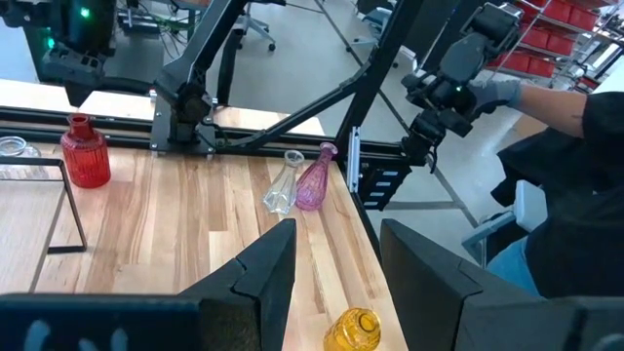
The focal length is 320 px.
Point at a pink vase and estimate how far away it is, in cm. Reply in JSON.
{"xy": [313, 180], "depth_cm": 63.4}
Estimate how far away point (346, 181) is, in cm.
76.9
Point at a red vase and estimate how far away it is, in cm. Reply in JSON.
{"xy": [83, 141], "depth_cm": 48.3}
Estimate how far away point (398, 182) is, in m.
0.932
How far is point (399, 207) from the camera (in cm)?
214.7
